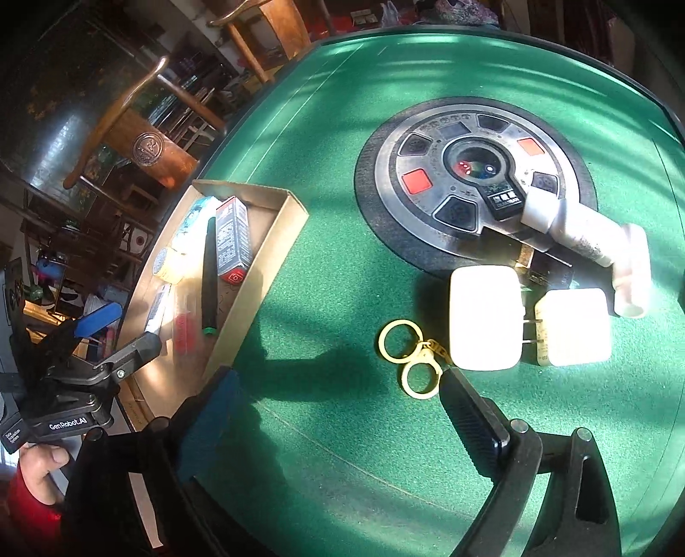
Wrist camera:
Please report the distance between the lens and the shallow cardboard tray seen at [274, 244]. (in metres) Looks like 0.209 metres.
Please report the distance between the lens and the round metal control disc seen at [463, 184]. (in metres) Looks like 0.185 metres.
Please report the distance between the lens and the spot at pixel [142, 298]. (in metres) Looks like 0.294 metres.
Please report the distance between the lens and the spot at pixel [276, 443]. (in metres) Looks like 0.184 metres.
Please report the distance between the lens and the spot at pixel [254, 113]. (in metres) Looks like 0.382 metres.
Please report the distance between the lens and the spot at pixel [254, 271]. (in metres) Looks like 0.199 metres.
